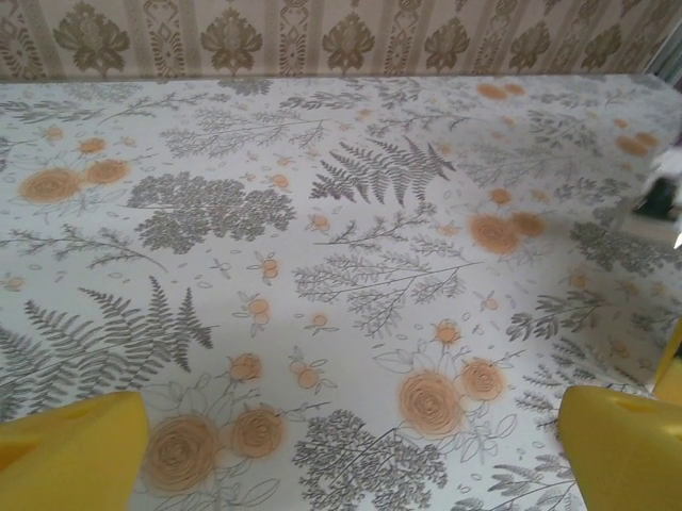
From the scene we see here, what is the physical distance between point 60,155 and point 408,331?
0.322 metres

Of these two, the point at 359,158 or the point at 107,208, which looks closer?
the point at 107,208

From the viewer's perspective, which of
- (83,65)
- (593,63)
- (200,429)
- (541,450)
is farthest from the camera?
(593,63)

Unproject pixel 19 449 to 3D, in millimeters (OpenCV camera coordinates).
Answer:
(-52, 31, 66)

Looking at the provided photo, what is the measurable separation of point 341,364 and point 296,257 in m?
0.092

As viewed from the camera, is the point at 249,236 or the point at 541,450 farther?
the point at 249,236

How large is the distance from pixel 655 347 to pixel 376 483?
0.799 ft

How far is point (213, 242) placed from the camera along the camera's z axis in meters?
0.314

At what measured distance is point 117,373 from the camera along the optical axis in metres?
0.242

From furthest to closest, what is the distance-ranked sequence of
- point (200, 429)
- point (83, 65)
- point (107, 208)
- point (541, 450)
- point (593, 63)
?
1. point (593, 63)
2. point (83, 65)
3. point (107, 208)
4. point (541, 450)
5. point (200, 429)

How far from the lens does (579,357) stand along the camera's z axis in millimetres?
297

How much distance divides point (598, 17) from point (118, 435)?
766 mm

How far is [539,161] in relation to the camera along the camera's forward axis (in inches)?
17.81

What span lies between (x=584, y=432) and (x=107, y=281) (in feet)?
0.942

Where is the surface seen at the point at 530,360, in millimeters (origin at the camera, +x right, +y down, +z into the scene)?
(130, 73, 290)

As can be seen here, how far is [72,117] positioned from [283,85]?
0.703 ft

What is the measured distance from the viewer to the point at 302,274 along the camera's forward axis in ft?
1.008

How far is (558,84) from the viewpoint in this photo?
23.16 inches

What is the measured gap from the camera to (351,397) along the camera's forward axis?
25.4 centimetres

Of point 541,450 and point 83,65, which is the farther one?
point 83,65

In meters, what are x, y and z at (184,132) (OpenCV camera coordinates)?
(-0.152, -0.118, 0.392)

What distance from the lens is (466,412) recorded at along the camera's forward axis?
25.9cm

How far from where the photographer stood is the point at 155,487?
209mm
